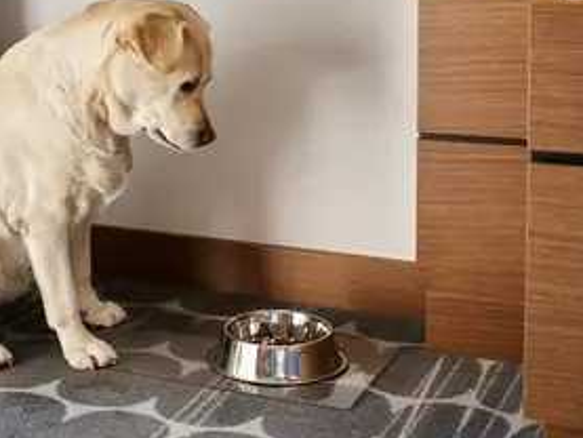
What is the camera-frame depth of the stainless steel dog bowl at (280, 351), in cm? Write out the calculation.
Opposite edges: (215, 361), (346, 361)
Actual span parallel to the image plane: about 25.6 cm
Span in pixels = 346 - 215 = 131 px
Focal length: about 1160 px
Depth = focal length * actual span / span in pixels = 1160 * 25.6 / 131 = 226.7 cm
